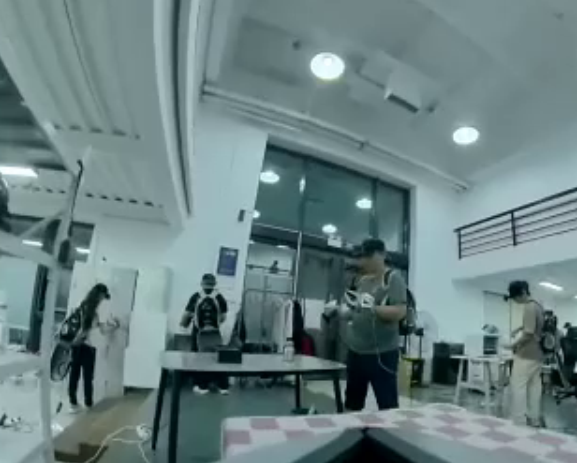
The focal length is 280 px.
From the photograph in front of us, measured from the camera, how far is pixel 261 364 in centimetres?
165.7

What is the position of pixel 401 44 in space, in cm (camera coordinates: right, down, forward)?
(170.6, -323.1, 425.0)

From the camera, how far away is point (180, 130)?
2684 mm

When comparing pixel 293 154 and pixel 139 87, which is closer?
pixel 139 87

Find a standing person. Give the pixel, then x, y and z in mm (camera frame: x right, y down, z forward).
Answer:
[375,319], at (573, 582, 1760)

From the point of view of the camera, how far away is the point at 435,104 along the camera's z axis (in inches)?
198.47

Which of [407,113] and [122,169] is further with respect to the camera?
[407,113]

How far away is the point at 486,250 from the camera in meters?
5.13

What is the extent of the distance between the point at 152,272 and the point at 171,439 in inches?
123.02

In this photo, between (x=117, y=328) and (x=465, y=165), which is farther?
(x=465, y=165)

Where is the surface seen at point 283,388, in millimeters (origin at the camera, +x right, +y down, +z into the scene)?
(-147, 2302, 3809)

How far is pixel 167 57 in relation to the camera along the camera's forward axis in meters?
1.80

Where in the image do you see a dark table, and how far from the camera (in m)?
(244, 368), 1.488 m

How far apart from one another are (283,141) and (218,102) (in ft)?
4.60

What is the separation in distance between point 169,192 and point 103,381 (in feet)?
8.29

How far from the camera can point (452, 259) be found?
5.87 metres

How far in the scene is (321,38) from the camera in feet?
14.93

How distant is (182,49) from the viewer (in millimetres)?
1844

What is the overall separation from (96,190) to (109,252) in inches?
36.04
